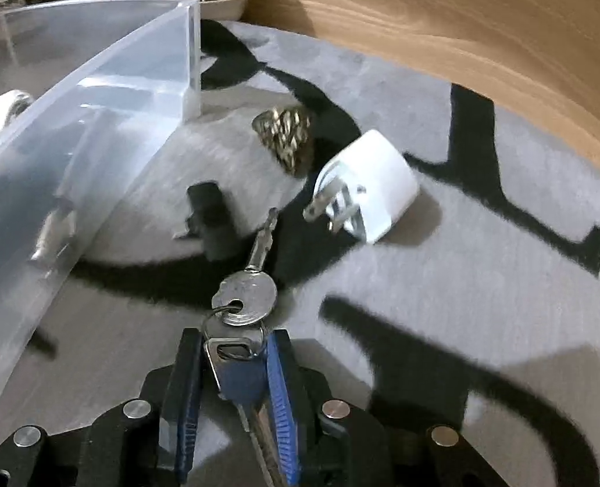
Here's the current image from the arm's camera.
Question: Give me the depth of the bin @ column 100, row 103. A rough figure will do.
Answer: 11 cm

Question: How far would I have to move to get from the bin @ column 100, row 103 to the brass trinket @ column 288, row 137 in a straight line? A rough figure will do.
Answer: 9 cm

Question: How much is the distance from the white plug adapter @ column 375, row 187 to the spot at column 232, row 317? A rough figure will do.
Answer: 8 cm

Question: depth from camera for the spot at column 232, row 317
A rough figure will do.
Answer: 12 cm

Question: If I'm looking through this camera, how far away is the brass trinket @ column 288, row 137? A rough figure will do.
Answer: 17 cm

